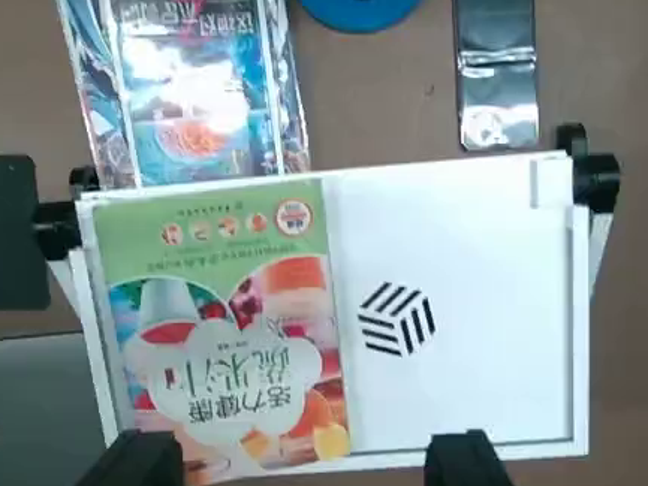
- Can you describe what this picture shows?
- A view from above of a white stand with black side knobs, with a colourful booklet with Chinese writing on its left half and a striped hexagonal logo on its right, surrounded by a shiny blue package and other items on a brown surface.
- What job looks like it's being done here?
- A booklet seems to be getting placed on or taken off a white stand.
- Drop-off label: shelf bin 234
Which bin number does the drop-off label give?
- Bin 234
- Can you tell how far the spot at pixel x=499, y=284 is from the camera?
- 0.471 m
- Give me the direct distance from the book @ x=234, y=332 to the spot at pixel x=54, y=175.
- 0.270 m
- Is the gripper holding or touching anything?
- Nothing clearly visible in its grip
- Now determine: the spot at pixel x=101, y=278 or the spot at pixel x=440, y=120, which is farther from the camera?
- The spot at pixel x=440, y=120
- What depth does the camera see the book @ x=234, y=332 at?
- 0.478 m
